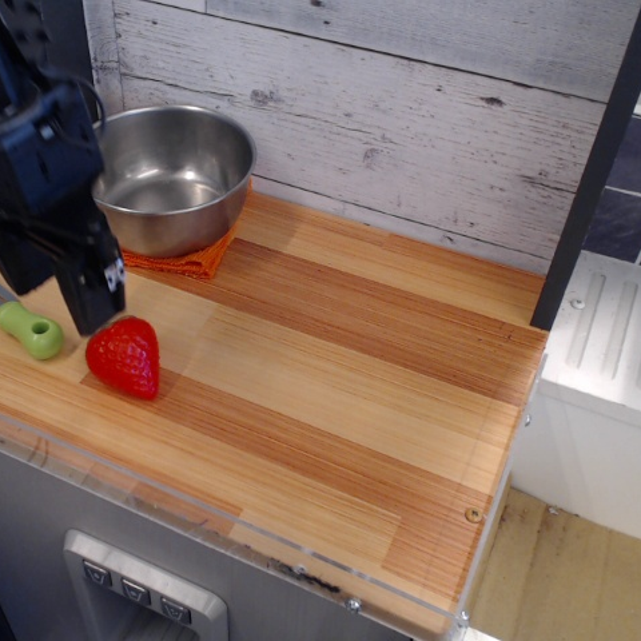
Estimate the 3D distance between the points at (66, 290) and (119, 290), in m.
0.029
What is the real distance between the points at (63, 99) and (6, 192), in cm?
4.7
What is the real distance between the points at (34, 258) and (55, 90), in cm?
10.3
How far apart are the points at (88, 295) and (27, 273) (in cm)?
7.0
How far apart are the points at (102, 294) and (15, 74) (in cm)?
10.4
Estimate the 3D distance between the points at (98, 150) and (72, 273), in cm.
5.9
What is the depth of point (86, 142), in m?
0.357
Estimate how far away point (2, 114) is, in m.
0.322
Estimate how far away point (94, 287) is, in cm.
35.8
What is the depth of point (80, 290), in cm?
35.3
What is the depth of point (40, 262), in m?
0.416
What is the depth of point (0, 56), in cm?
30.8
